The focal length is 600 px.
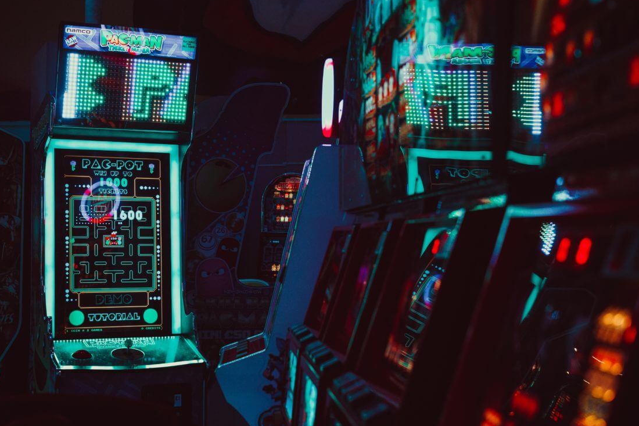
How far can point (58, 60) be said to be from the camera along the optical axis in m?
2.85

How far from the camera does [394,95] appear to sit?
5.74ft

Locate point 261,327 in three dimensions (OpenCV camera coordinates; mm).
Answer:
(-645, 1277, 6643)

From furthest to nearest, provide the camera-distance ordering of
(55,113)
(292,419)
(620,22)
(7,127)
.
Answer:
1. (7,127)
2. (55,113)
3. (292,419)
4. (620,22)

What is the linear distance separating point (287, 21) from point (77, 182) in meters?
5.76

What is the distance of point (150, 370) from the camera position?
255cm

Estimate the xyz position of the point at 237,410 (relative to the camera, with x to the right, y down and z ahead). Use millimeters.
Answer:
(-355, 851, 2574)

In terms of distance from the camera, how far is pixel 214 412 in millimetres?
3051

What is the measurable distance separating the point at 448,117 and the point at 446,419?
2.50ft

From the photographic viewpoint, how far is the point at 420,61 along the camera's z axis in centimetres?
155

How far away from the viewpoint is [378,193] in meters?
1.93

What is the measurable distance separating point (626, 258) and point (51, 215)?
2.75 meters

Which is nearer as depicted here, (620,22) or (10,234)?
(620,22)

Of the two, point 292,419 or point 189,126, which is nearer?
point 292,419

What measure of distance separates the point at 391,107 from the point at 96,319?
1.96 m

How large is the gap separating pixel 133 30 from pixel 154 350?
1570 millimetres

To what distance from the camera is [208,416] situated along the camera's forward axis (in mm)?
3043

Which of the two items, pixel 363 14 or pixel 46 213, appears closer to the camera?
pixel 363 14

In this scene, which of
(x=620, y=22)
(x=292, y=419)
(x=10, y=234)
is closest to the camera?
(x=620, y=22)

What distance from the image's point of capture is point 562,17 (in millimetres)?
842

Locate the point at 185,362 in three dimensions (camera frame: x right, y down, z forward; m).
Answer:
(-0.59, 0.66, 2.61)

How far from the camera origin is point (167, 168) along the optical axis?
3161mm

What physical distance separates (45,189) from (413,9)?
6.89 feet
